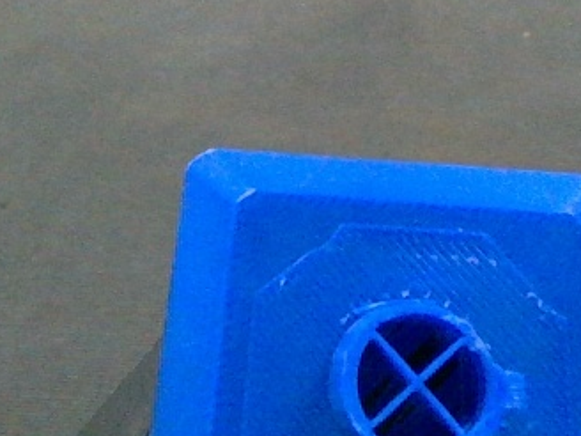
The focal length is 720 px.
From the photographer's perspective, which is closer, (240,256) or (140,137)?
(240,256)

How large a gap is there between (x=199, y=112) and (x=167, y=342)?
0.481 m

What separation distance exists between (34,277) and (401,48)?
1.053ft

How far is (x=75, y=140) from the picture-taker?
53.6 cm

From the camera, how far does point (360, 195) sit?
0.222 ft

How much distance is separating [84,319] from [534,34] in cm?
38.9

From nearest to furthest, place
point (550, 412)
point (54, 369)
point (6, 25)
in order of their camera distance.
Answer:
1. point (550, 412)
2. point (54, 369)
3. point (6, 25)

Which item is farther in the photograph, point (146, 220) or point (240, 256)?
point (146, 220)

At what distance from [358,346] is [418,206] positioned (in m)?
0.014

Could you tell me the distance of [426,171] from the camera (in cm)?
7.2

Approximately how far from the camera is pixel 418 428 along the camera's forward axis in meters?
0.066

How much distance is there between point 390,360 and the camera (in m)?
0.066

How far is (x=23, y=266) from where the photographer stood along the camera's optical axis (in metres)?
0.437

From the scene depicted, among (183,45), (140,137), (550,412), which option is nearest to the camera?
(550,412)

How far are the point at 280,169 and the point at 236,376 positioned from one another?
2.0cm

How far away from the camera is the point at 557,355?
0.066 metres

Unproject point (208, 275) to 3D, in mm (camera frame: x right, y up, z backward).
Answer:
(-8, -5, -66)

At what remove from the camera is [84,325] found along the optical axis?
0.391 m

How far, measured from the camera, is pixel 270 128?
501 millimetres

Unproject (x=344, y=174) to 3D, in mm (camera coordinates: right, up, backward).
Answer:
(5, 4, -70)

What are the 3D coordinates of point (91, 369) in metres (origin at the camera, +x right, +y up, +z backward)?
(-0.100, -0.076, -0.367)

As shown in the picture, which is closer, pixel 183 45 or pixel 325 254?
pixel 325 254
